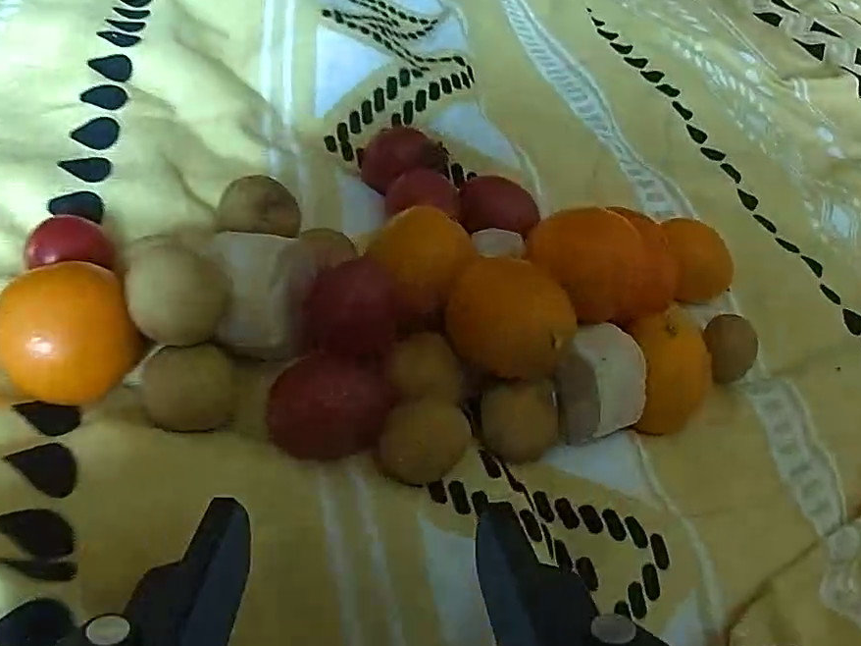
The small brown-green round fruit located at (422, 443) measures 2 centimeters across.
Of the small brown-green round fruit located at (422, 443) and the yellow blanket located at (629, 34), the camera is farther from the yellow blanket.
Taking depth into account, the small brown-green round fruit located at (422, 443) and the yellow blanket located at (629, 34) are 36 centimeters apart.
